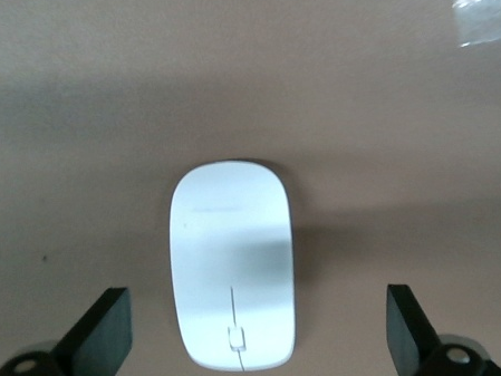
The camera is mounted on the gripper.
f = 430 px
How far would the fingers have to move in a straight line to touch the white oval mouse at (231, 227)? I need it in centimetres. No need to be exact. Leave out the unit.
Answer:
6
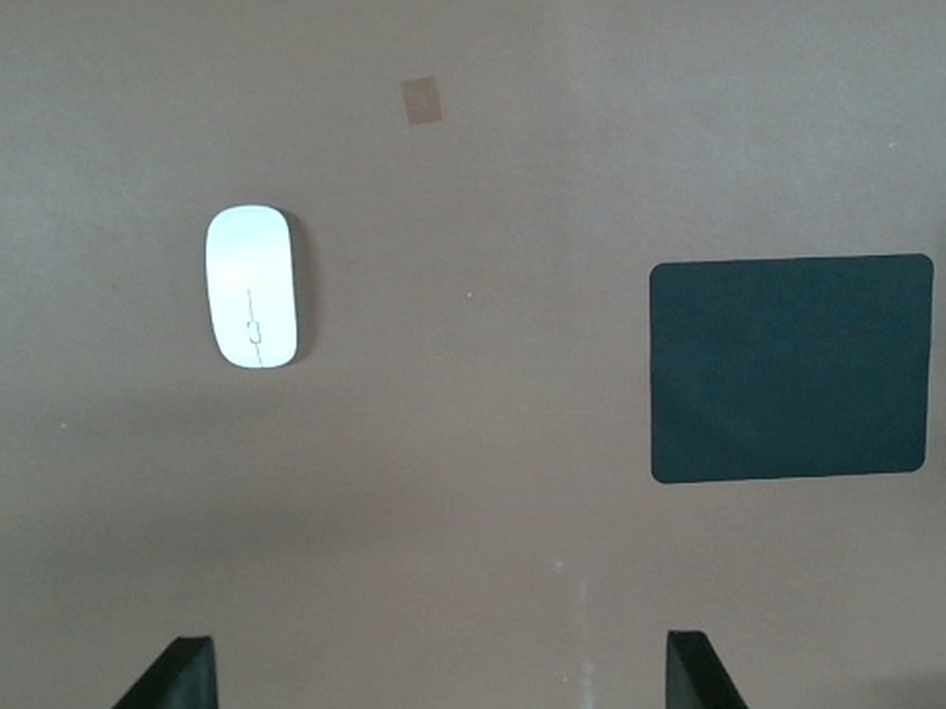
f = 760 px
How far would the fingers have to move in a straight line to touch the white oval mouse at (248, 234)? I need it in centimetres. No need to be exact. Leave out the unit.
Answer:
42
